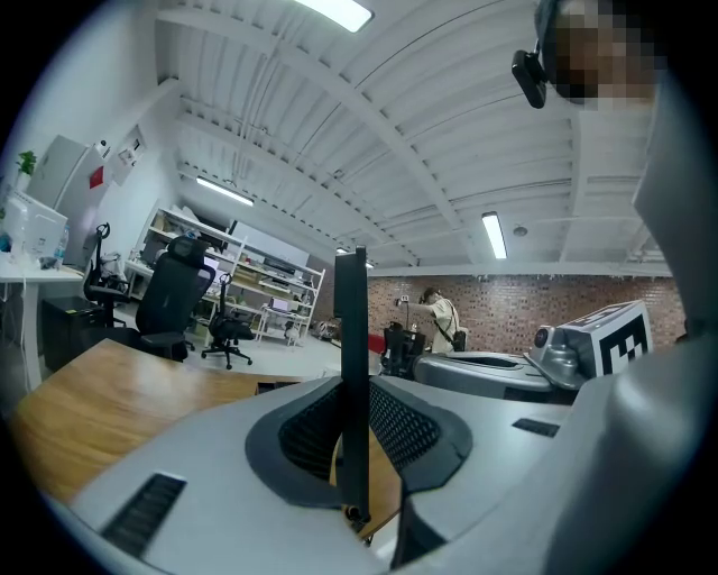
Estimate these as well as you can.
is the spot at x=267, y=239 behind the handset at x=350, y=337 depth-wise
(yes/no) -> Yes
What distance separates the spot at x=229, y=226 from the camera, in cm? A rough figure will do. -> 400 cm
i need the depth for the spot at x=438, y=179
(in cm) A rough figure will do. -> 183 cm
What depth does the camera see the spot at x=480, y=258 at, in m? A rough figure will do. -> 3.05 m
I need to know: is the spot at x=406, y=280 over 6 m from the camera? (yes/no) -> No
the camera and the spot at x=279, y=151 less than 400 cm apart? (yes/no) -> Yes
